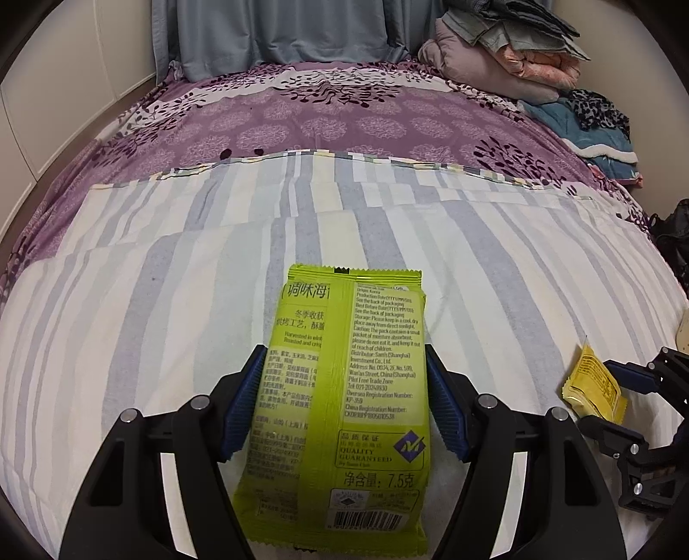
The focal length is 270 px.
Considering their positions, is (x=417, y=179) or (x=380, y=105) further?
(x=380, y=105)

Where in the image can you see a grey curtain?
(283, 34)

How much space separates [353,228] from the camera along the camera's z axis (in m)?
0.206

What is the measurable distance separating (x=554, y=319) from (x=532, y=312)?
0.023m

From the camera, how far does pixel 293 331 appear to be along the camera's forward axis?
4.11 inches

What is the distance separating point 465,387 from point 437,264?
11.2cm

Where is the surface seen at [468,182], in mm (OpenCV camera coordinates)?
(191, -150, 347)

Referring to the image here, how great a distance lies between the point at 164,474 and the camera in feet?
0.290

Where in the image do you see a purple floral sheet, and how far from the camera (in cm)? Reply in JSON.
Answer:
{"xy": [336, 120], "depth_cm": 44.6}

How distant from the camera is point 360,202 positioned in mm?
279

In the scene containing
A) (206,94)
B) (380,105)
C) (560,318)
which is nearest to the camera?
(560,318)

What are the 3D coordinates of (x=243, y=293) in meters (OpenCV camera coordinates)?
(-0.064, 0.007, 0.164)

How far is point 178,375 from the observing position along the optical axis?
0.408 ft

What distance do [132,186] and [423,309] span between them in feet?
1.594

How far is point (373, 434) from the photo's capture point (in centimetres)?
8.1

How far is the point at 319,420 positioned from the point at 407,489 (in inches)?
1.62

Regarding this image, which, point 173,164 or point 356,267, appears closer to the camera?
point 356,267

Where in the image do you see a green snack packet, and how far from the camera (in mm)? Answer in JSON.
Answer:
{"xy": [344, 400], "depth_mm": 88}

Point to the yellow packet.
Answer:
[594,387]

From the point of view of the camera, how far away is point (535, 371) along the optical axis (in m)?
0.125

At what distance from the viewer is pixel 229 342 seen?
0.461 feet
